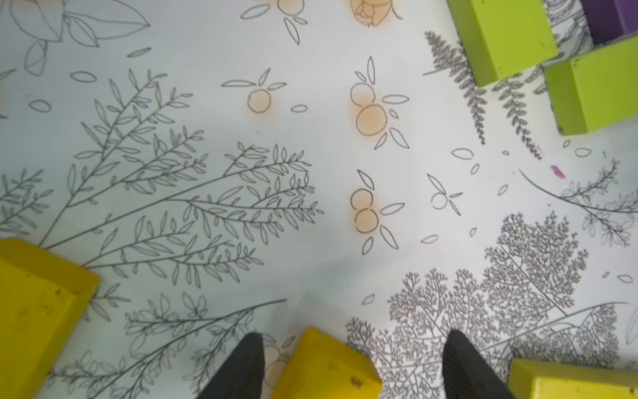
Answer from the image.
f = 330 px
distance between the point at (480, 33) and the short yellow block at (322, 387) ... 13.1 cm.
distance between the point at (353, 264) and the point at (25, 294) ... 10.0 cm.
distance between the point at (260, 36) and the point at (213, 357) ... 10.9 cm.
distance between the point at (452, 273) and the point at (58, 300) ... 13.3 cm.
